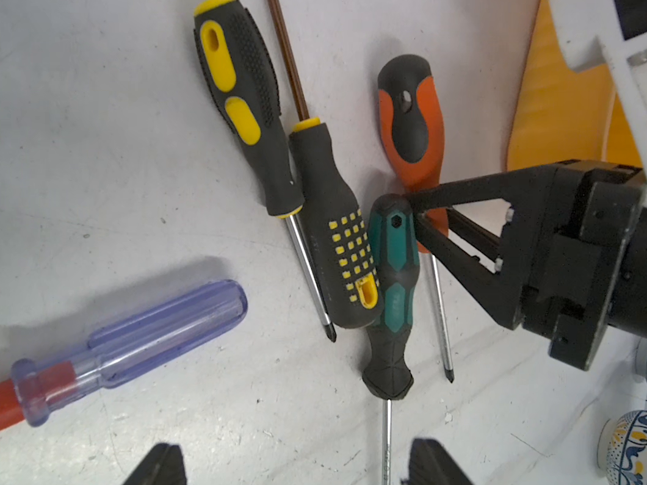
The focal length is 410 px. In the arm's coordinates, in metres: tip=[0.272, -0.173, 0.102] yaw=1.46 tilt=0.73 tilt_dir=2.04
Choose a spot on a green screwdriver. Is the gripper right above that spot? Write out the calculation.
Green screwdriver: pixel (392, 288)
Spot straight below the gripper: (166, 354)
Error right in the picture ≈ 0.113 m
Error up in the picture ≈ 0.009 m
Picture right, in the arm's axes = (cos(yaw), sin(yaw)) = (cos(1.46), sin(1.46)) = (0.111, 0.994)
Picture up, in the arm's axes = (-sin(yaw), cos(yaw)) = (-0.994, 0.111)
Move = error right × picture right + error up × picture up = 0.113 × (0.111, 0.994) + 0.009 × (-0.994, 0.111) = (0.004, 0.113) m
Goal = tip + move = (0.272, -0.173) + (0.004, 0.113) = (0.276, -0.060) m
Length of the move = √(0.004² + 0.113²) = 0.113 m
Lined up (within 0.02 m)? 0.113 ≥ 0.02, so no
